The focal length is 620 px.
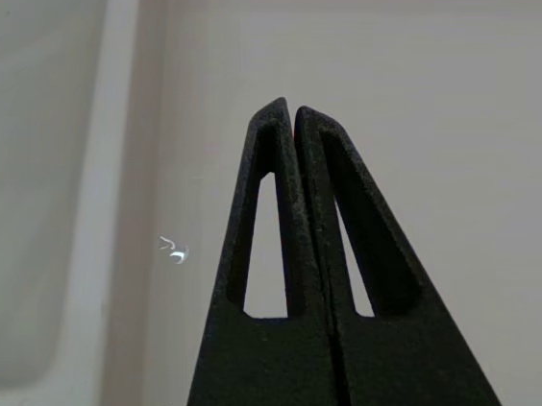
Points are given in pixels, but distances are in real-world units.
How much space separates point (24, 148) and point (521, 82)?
0.870ft

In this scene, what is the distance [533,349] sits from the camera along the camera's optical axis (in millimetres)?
265

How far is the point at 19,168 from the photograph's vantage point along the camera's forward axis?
0.316m

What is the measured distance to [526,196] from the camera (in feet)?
0.974

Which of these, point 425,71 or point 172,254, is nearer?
point 172,254

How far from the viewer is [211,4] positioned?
0.344 m

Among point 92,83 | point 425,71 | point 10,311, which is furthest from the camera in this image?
point 425,71

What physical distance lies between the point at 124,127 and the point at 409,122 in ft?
0.480

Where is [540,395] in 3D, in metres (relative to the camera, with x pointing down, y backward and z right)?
(0.077, -0.257, 0.108)

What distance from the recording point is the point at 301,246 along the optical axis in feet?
0.305

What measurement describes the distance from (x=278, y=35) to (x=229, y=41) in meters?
0.027

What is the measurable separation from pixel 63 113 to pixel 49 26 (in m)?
0.067

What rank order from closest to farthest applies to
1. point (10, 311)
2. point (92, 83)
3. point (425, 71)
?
point (92, 83) < point (10, 311) < point (425, 71)

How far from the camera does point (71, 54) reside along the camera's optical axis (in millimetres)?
330

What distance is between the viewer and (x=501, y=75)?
32.7 cm

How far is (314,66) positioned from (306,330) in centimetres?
26.3

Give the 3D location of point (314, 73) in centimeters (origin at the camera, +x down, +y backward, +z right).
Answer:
(-6.9, -32.5, 2.3)

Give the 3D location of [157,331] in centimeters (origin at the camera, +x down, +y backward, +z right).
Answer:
(5.4, -26.5, -4.9)

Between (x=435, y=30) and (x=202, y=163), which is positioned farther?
(x=435, y=30)

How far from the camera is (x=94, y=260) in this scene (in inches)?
8.45

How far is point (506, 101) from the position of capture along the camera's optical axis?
32.0 centimetres

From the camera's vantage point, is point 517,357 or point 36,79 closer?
point 517,357
